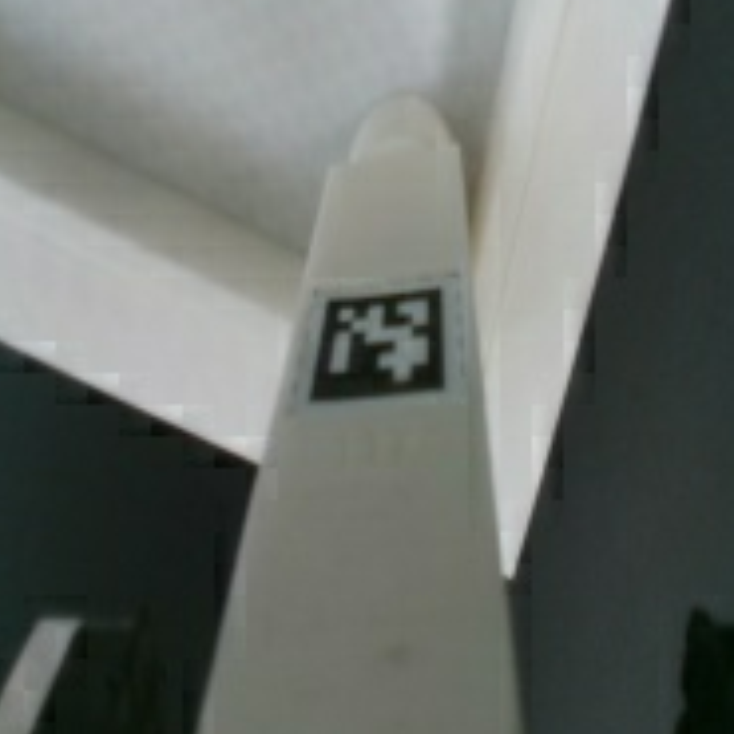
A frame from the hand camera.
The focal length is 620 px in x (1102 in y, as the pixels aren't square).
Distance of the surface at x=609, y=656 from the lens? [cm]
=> About 22.1 cm
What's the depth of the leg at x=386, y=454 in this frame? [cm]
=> About 8.5 cm
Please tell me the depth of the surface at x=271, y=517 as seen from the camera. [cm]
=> About 8.0 cm
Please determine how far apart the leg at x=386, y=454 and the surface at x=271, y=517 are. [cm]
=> About 1.6 cm
